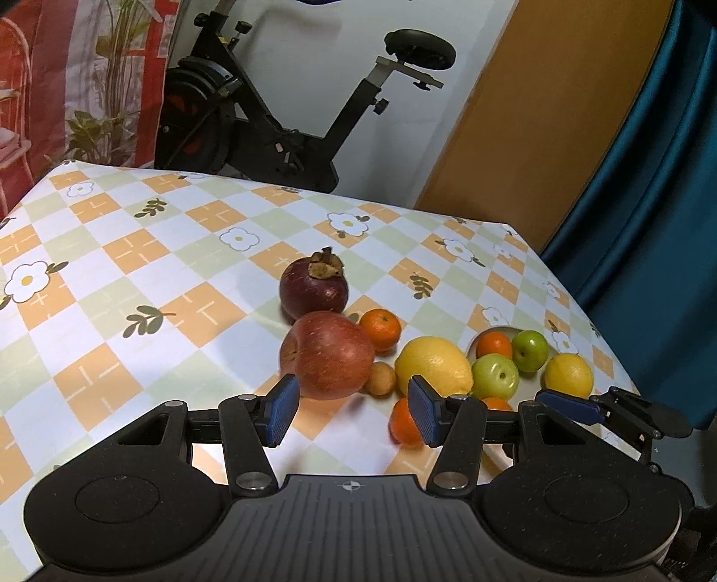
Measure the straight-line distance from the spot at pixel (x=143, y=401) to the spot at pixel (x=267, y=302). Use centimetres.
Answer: 13.8
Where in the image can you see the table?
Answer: (x=135, y=251)
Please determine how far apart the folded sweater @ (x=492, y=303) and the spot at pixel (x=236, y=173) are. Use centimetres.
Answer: No folded sweater in this image
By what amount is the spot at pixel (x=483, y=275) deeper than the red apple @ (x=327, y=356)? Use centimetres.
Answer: 25.7
